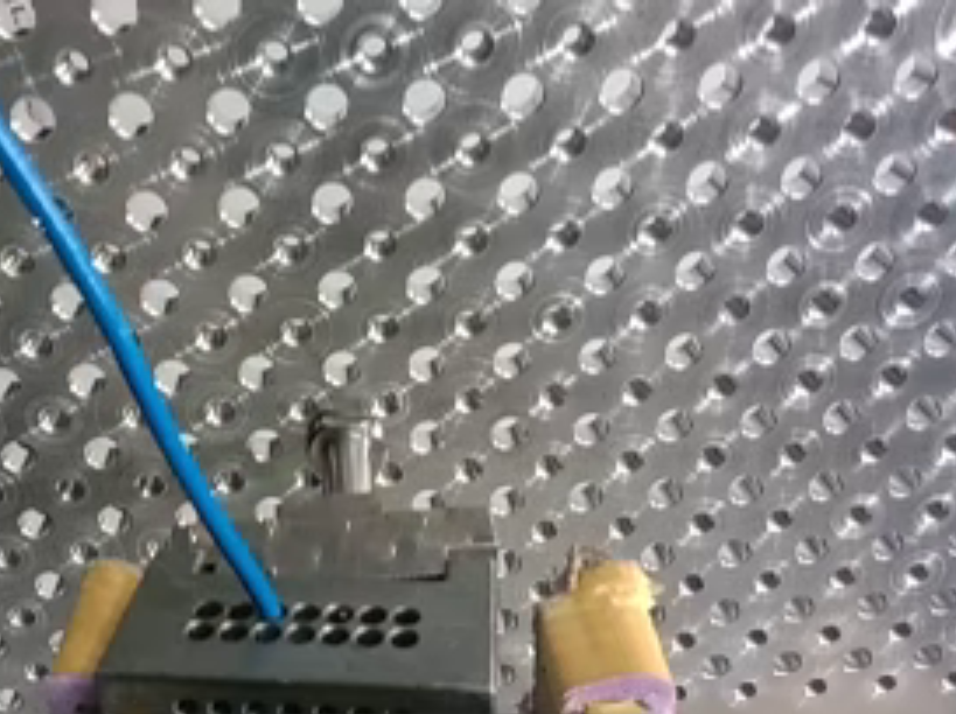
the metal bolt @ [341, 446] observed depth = 24.8 cm
